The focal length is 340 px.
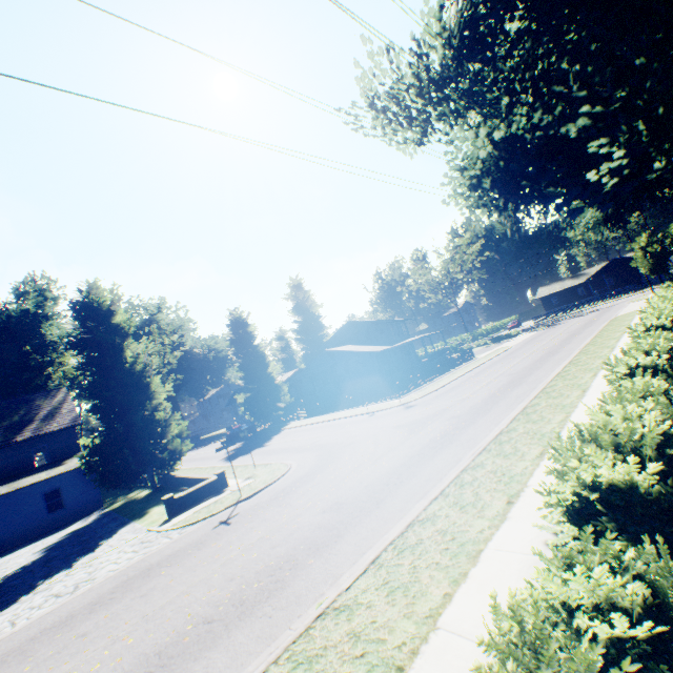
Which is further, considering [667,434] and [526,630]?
[667,434]

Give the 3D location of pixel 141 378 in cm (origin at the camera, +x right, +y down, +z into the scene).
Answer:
(-1372, 292, 2367)

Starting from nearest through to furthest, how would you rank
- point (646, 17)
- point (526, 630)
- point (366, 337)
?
point (526, 630)
point (646, 17)
point (366, 337)

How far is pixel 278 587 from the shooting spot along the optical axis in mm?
6992

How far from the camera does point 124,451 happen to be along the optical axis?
848 inches

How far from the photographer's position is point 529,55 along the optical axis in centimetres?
959

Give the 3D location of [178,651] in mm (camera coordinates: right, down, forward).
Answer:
(-2855, 5681, 6070)

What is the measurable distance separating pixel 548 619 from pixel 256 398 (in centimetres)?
4114

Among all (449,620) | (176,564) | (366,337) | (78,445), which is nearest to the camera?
(449,620)

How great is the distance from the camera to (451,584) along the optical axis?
5.25 meters

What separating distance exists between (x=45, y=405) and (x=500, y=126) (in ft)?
132

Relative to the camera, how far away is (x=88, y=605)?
9203 mm

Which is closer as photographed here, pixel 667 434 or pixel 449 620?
pixel 449 620

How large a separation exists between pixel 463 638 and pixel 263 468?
51.7 ft

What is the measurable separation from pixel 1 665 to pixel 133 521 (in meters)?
10.3

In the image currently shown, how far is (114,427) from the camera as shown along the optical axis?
74.2ft

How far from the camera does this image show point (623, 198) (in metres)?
15.2

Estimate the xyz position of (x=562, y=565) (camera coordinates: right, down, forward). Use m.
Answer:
(2.60, 2.63, 3.87)

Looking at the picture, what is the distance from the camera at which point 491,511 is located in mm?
6828

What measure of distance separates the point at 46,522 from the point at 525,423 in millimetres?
30506

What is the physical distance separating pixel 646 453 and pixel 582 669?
140 inches

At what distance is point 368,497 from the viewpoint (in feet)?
32.5

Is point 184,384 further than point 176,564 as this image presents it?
Yes
